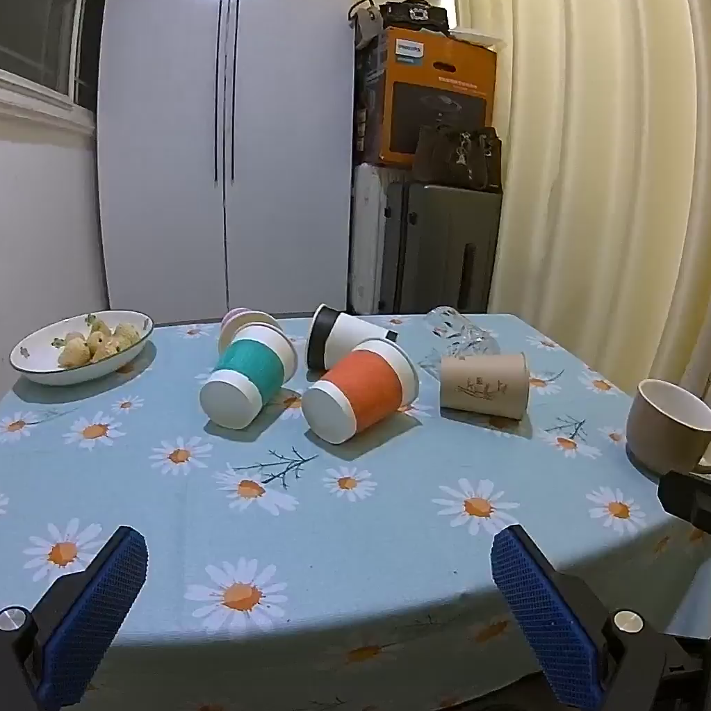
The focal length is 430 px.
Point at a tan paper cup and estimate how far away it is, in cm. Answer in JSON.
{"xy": [483, 385], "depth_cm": 39.2}
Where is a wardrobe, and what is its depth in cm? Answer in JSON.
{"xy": [222, 128], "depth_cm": 133.9}
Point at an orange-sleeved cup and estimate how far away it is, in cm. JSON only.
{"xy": [361, 392], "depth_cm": 35.9}
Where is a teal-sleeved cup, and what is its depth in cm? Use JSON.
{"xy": [243, 381], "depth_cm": 36.8}
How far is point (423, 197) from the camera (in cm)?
116.6
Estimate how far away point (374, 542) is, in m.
0.281
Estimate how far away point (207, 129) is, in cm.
132.9
